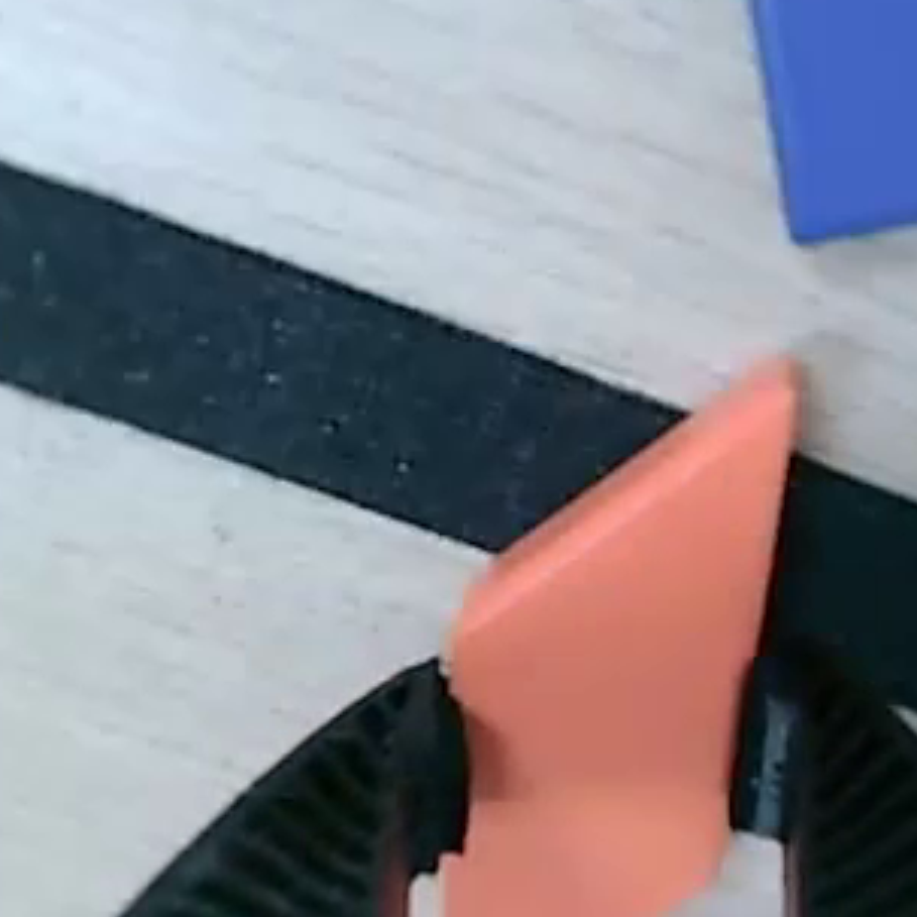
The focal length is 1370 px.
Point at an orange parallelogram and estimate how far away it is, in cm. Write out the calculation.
Location: (624, 631)
Endpoints: (442, 661), (737, 713)
Size in pixels = sqrt((737 - 442)**2 + (713 - 661)**2) = 300 px
True size ~ 2.6 cm
Distance = focal length * true size / size in pixels = 1370 * 2.6 / 300 = 11.9 cm
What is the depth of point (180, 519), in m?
0.119
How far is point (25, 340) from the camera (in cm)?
11.2
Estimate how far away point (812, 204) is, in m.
0.096
